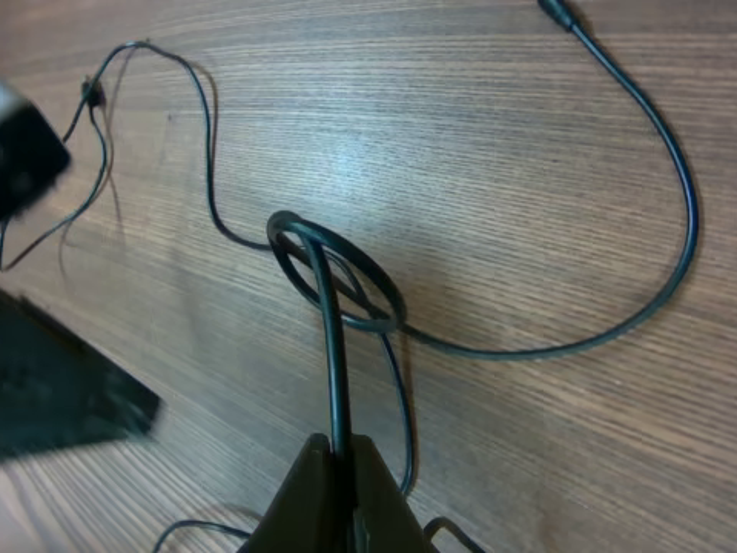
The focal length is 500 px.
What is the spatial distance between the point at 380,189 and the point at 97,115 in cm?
29.8

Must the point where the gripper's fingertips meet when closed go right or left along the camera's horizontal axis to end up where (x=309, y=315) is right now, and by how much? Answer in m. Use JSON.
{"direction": "left", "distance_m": 0.027}

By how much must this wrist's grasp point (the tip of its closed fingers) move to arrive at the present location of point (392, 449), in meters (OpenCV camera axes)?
(0.016, 0.047, 0.143)

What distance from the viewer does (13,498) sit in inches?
16.73

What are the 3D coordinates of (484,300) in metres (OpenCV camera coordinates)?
(0.050, 0.010, 0.221)

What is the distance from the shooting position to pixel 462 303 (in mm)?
226

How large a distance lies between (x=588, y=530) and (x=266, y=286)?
0.195 m

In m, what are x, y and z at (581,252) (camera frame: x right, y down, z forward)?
(0.085, -0.010, 0.203)

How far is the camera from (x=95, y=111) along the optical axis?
41.0 cm

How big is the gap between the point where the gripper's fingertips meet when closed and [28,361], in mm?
89

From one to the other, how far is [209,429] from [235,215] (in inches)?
5.25

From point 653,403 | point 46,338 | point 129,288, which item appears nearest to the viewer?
point 46,338

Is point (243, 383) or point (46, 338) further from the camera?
point (243, 383)

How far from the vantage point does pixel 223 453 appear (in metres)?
0.294

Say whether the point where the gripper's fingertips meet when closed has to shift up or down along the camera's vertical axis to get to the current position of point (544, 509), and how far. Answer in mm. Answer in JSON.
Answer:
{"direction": "down", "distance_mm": 58}

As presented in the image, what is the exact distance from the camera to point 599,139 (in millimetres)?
203

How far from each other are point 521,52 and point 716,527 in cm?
19.7

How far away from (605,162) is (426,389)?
0.122 metres

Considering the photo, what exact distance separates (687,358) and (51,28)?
1.919 ft

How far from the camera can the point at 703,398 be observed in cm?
17.8

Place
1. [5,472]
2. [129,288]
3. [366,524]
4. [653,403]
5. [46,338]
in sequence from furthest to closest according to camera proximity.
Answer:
[5,472]
[129,288]
[653,403]
[46,338]
[366,524]

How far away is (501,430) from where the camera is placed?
212 mm

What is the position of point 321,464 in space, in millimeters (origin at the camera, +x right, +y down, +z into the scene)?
(-7, 29, 77)

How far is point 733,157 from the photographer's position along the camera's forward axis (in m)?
0.180

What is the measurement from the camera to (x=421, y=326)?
0.773 feet

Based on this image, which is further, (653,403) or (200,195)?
(200,195)

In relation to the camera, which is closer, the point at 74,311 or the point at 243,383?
the point at 243,383
